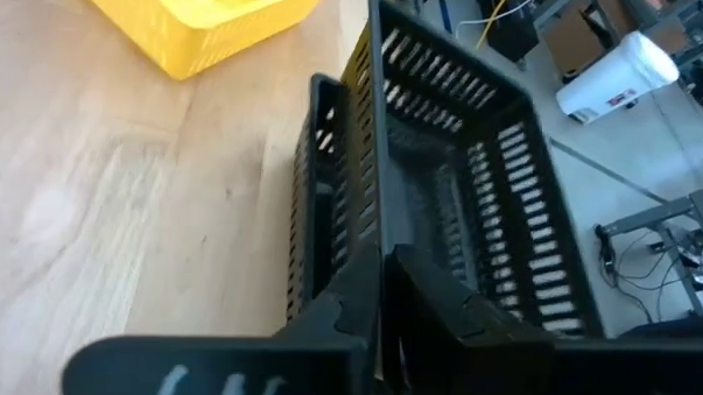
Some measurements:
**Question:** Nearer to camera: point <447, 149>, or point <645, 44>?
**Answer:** point <447, 149>

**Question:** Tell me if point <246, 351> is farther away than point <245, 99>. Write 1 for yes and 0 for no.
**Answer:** 0

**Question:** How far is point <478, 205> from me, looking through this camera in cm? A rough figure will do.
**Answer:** 20

